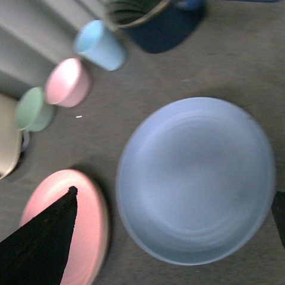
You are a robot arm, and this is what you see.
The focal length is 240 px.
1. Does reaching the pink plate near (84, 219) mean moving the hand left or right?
Left.
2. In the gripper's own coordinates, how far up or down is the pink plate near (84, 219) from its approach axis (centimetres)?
Down: 24.5 centimetres.
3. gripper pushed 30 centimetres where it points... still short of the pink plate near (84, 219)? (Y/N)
N.
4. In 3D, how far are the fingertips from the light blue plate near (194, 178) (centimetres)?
23.3 centimetres.
